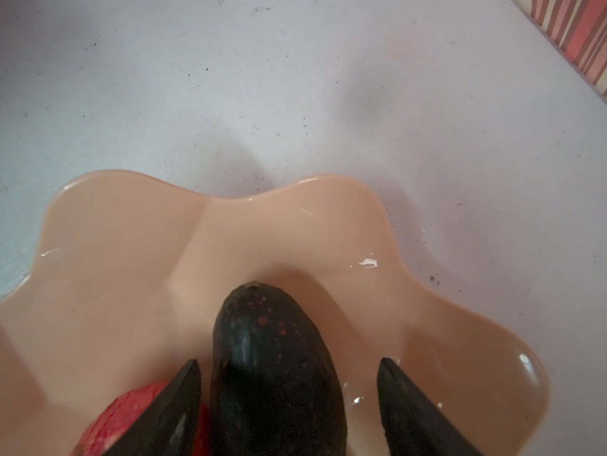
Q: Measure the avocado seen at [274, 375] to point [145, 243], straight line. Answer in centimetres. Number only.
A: 7.4
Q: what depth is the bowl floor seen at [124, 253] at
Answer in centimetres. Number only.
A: 10.5
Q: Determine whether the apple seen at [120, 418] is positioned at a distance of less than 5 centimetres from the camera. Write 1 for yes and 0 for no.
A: 0
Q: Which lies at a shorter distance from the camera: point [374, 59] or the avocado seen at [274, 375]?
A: avocado seen at [274, 375]
